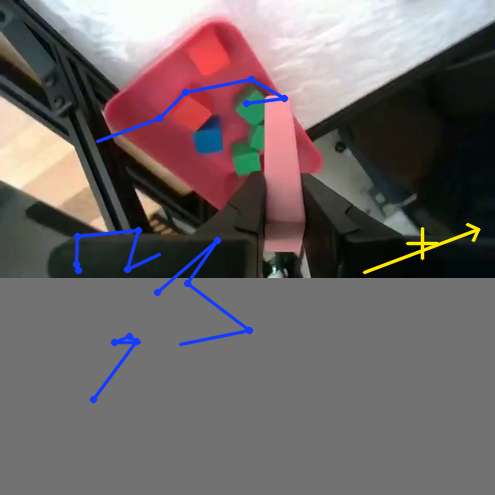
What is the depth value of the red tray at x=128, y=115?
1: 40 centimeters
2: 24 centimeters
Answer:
2
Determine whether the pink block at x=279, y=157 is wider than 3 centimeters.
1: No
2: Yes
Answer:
1
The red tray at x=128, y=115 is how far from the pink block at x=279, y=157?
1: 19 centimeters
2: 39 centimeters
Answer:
1
